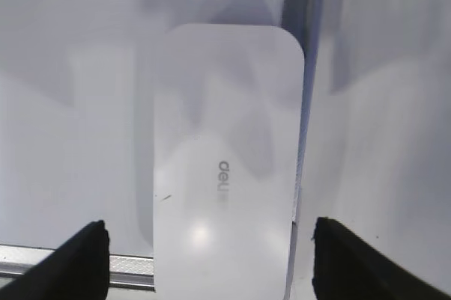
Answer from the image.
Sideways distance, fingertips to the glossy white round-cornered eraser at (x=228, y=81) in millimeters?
right: 9 mm
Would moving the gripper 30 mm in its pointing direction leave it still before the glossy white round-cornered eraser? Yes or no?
yes
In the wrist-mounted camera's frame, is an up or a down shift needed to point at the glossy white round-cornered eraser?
up
